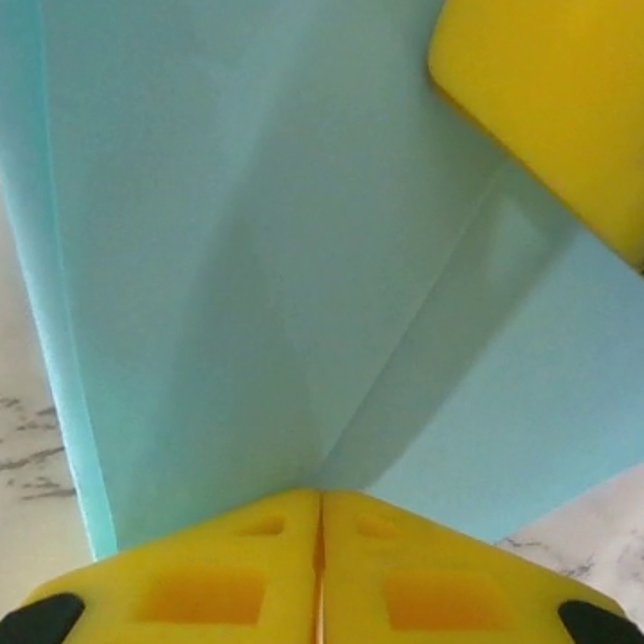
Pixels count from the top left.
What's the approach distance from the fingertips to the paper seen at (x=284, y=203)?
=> 6 millimeters.
